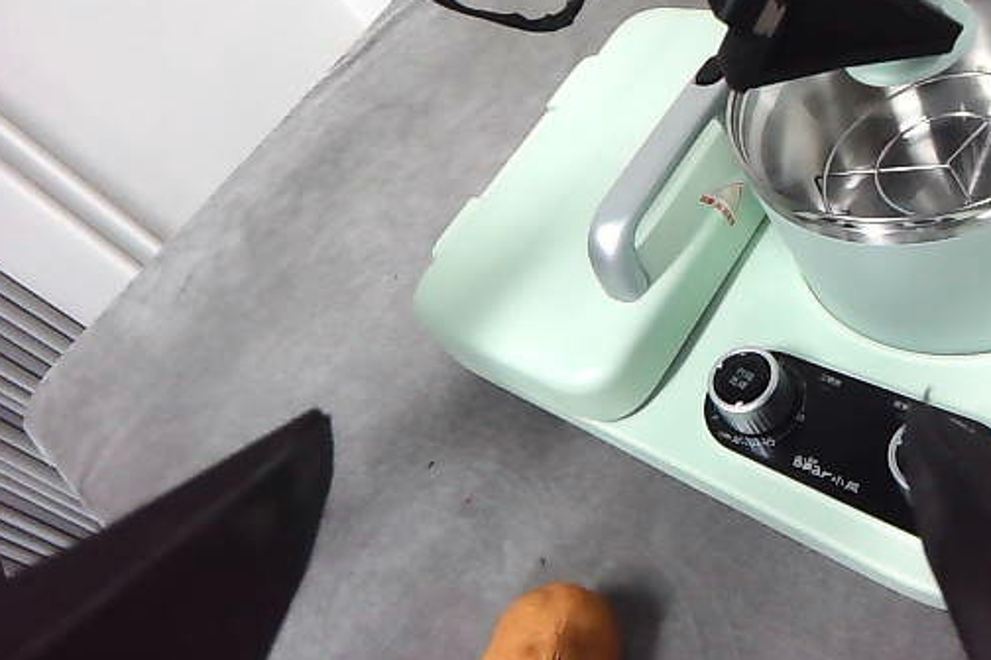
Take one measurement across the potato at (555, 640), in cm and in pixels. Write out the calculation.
Real size ≈ 5.6 cm
Opposite edges: (492, 640), (620, 640)
Size in pixels = 620 - 492 = 128 px
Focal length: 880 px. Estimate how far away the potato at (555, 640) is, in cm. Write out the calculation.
Depth = focal length · real size / size in pixels = 880 · 5.6 / 128 = 38.5 cm
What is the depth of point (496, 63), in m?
0.80
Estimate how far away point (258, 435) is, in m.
0.62
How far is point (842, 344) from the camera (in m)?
0.39
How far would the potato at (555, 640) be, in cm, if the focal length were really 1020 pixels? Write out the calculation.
Depth = focal length · real size / size in pixels = 1020 · 5.6 / 128 = 44.6 cm
